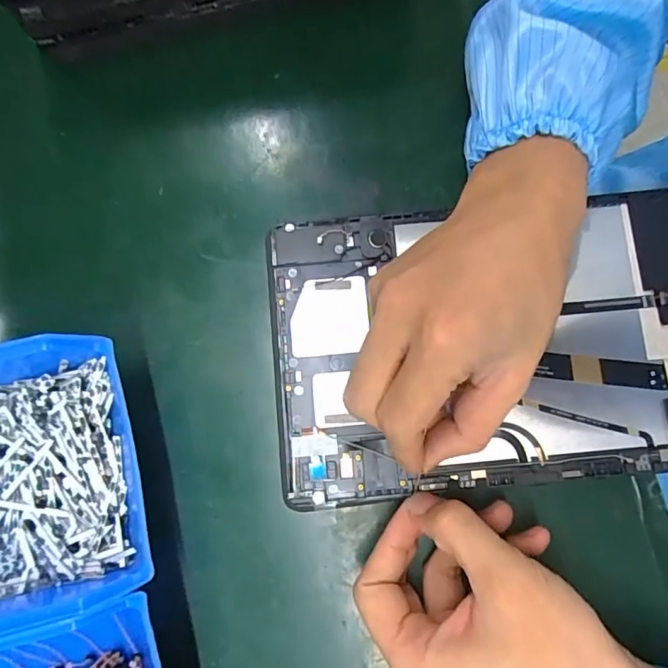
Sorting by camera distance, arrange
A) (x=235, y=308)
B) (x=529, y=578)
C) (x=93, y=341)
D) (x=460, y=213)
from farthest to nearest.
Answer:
1. (x=235, y=308)
2. (x=93, y=341)
3. (x=460, y=213)
4. (x=529, y=578)

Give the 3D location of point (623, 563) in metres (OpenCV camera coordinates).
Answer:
(0.163, 0.129, 0.256)

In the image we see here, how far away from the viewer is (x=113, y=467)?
25.8 centimetres

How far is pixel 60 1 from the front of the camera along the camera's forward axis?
0.293m

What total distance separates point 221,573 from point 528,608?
0.520ft

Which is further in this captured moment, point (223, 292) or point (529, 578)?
point (223, 292)

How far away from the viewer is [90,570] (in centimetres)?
24.4

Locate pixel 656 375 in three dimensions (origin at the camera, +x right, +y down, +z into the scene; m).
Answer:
(0.170, 0.022, 0.240)

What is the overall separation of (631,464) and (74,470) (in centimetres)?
28.4

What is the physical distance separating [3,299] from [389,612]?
0.278m

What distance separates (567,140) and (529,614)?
20.0 centimetres

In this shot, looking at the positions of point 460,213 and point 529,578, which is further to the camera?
point 460,213

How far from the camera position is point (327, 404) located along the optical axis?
25.1 cm

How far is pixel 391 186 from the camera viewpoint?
30.1cm

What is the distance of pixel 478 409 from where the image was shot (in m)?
0.209

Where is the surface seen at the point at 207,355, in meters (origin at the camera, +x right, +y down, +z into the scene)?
(-0.074, 0.013, 0.288)

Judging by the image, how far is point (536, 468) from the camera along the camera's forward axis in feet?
0.770

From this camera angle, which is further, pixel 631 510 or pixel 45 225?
pixel 45 225

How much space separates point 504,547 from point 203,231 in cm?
23.8

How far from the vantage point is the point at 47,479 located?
256mm

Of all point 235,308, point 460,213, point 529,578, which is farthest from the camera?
point 235,308

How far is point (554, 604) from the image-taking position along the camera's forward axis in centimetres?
17.7

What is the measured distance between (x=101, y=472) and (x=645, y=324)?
0.298 metres
